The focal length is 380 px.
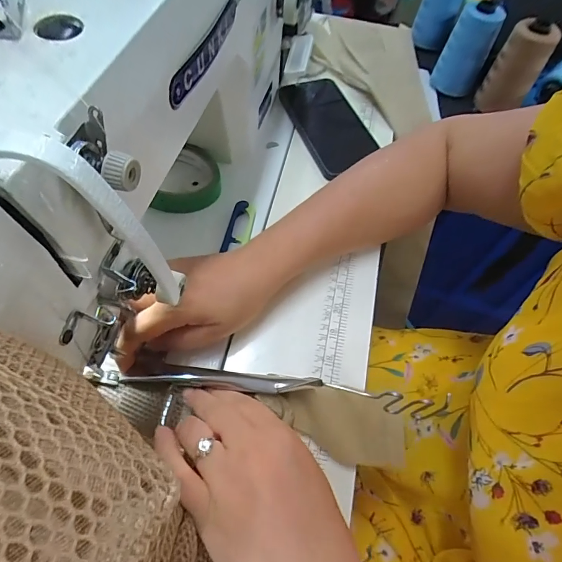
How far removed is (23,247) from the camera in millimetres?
143

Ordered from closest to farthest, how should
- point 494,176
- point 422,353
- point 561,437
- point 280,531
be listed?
point 280,531, point 561,437, point 494,176, point 422,353

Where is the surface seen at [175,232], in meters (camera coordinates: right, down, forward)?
(-0.113, -0.052, 0.412)

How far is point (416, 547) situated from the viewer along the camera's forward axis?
0.358 meters

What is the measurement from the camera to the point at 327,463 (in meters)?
0.291

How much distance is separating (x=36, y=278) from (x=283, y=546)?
17.3 centimetres

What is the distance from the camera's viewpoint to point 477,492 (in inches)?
9.17

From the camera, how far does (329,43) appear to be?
535 mm

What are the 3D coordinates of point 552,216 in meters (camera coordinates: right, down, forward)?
(0.185, -0.044, 0.262)

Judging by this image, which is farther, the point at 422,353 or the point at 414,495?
the point at 422,353

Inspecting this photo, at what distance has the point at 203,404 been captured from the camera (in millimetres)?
267

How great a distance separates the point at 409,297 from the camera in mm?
602

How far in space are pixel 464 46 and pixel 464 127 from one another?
265mm

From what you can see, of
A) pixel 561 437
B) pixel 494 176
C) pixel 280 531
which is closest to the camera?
pixel 280 531

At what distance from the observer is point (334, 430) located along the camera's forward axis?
29.5cm

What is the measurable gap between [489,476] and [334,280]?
0.199 meters

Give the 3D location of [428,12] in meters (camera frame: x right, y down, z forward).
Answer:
(0.232, -0.421, 0.602)

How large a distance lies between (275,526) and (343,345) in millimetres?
168

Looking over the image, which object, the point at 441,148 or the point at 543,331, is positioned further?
the point at 441,148

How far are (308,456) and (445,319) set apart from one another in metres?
0.664

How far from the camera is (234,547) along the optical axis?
0.196 m

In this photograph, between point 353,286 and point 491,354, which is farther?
point 353,286

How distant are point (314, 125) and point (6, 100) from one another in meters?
0.375
